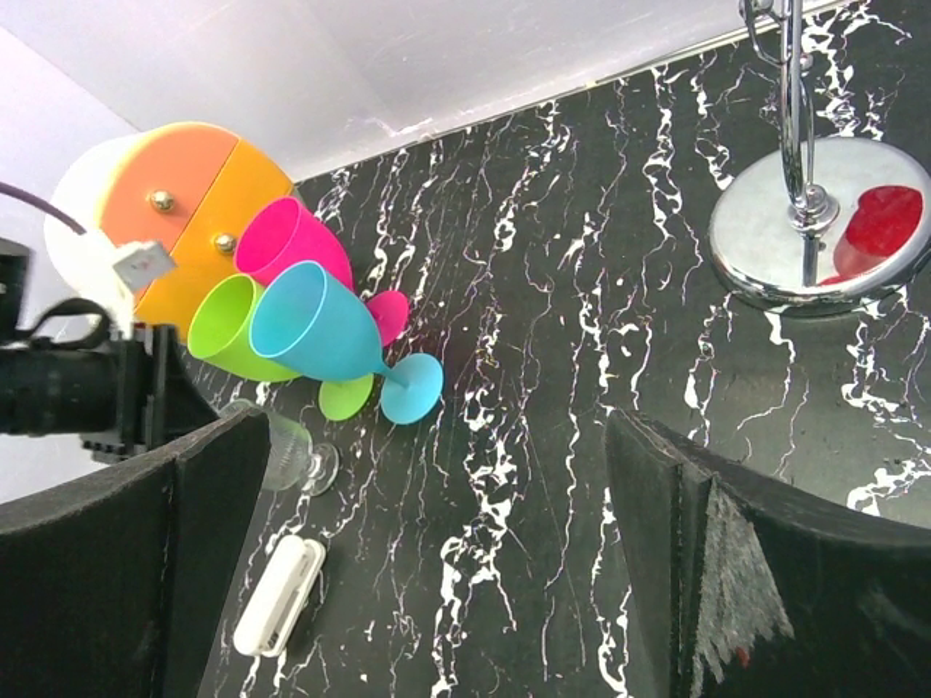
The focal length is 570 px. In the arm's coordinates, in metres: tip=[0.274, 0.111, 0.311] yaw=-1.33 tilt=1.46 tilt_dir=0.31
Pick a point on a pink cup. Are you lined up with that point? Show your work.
Pink cup: at (309, 243)
Where the gripper would land, going straight down: (695, 586)
Error right in the picture ≈ -0.229 m
Error up in the picture ≈ 0.285 m
Picture right, in the arm's axes = (cos(yaw), sin(yaw)) = (cos(-1.33), sin(-1.33)) = (0.238, -0.971)
Picture up, in the arm's axes = (-sin(yaw), cos(yaw)) = (0.971, 0.238)
Move = error right · picture right + error up · picture up = -0.229 · (0.238, -0.971) + 0.285 · (0.971, 0.238) = (0.222, 0.290) m
Target = tip + move = (0.274, 0.111) + (0.222, 0.290) = (0.496, 0.401) m
Length of the move = √(0.222² + 0.290²) = 0.365 m
Lined up (within 0.02 m)? 0.365 ≥ 0.02, so no
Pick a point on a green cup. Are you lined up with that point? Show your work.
Green cup: at (218, 338)
Where the gripper would land, going straight down: (695, 586)
Error right in the picture ≈ -0.332 m
Error up in the picture ≈ 0.225 m
Picture right, in the arm's axes = (cos(yaw), sin(yaw)) = (cos(-1.33), sin(-1.33)) = (0.238, -0.971)
Picture up, in the arm's axes = (-sin(yaw), cos(yaw)) = (0.971, 0.238)
Move = error right · picture right + error up · picture up = -0.332 · (0.238, -0.971) + 0.225 · (0.971, 0.238) = (0.139, 0.376) m
Target = tip + move = (0.274, 0.111) + (0.139, 0.376) = (0.413, 0.487) m
Length of the move = √(0.139² + 0.376²) = 0.401 m
Lined up (within 0.02 m)? 0.401 ≥ 0.02, so no
